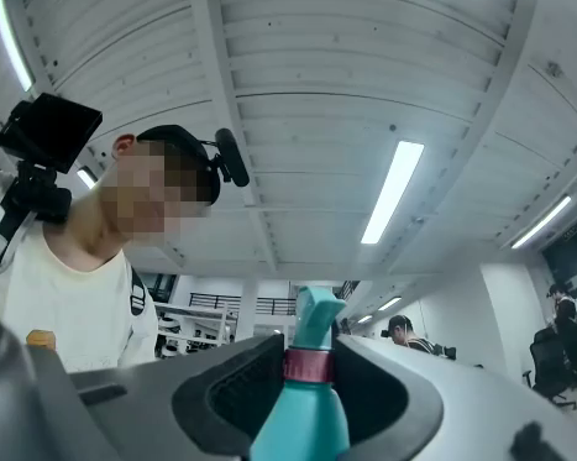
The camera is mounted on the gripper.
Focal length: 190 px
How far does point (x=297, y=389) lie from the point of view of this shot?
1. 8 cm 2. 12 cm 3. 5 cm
1

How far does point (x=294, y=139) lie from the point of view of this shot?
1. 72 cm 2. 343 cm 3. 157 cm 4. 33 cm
3

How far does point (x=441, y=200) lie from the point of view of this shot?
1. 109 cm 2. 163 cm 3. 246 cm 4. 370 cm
2

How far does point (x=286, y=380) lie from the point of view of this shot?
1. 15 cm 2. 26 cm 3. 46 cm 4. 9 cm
4

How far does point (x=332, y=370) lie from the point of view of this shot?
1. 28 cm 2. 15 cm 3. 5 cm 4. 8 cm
4

